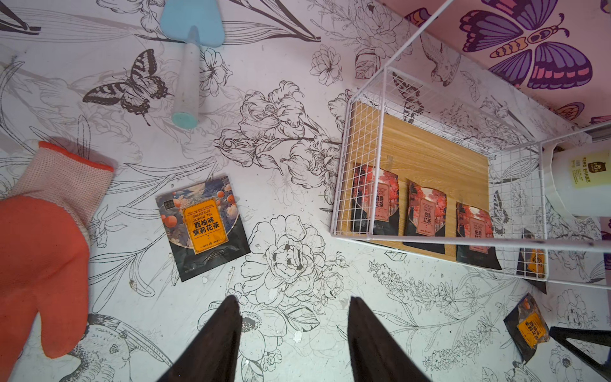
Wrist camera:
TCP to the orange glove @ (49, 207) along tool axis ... 10.5 centimetres
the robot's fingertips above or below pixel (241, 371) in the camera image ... Above
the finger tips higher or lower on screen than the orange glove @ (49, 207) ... Lower
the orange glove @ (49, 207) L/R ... Left
